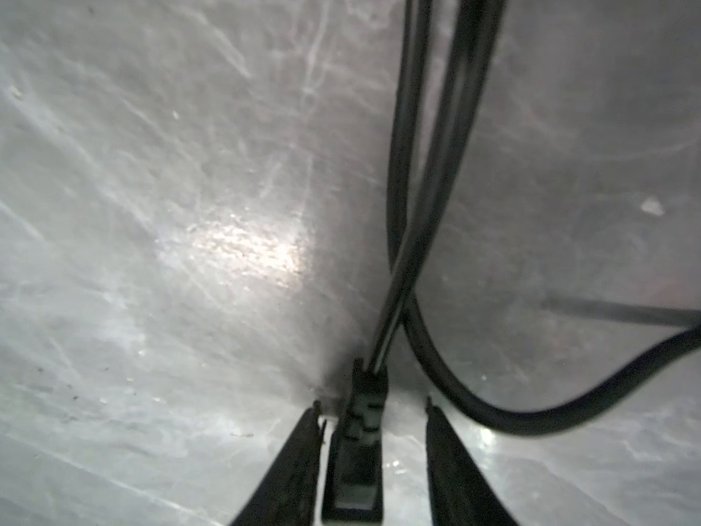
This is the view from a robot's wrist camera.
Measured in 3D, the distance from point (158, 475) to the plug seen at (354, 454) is 10.0 cm.
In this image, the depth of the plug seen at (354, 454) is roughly 7.6 cm.
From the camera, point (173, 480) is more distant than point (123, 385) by 2.1 cm.
